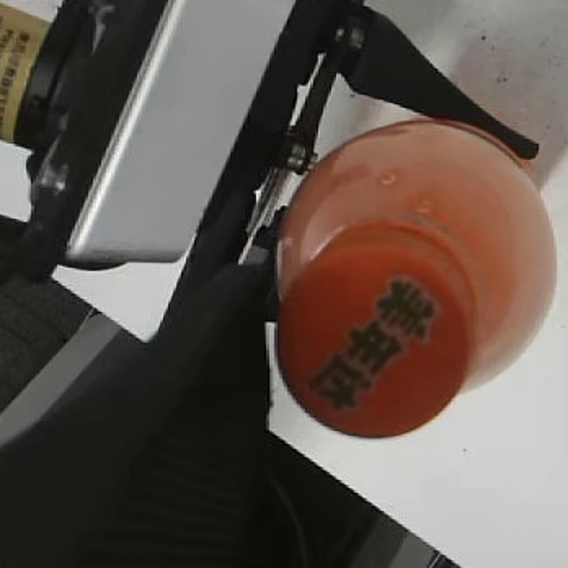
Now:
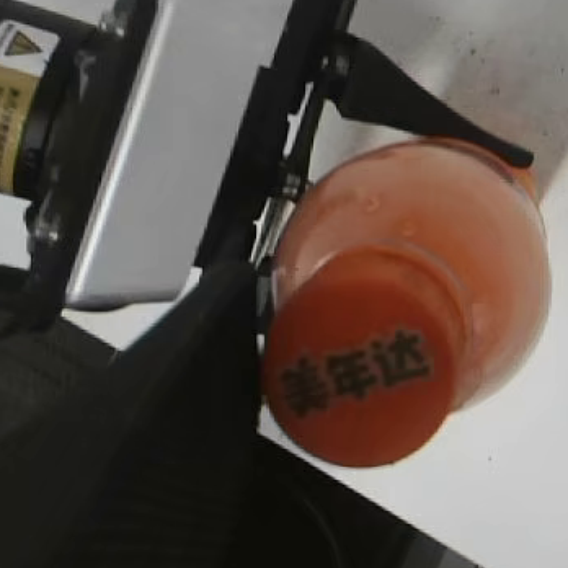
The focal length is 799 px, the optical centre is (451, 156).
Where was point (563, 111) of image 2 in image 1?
out of view
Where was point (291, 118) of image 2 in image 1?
[300, 88]
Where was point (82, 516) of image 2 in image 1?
on the gripper
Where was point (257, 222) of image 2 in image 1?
[257, 192]
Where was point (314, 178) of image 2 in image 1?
[320, 151]
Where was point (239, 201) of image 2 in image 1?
[244, 168]
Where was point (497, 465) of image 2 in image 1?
[472, 453]
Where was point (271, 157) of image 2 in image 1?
[279, 126]
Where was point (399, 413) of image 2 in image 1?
[407, 389]
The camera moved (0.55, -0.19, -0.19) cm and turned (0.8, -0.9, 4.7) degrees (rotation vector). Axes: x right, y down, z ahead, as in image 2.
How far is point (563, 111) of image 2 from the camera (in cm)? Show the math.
In image 1: out of view, so can't triangulate
Depth by eye ~ 34.4 cm
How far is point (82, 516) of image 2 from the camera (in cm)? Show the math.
In image 1: it moves with the camera, so can't triangulate
Depth by eye ~ 6.3 cm
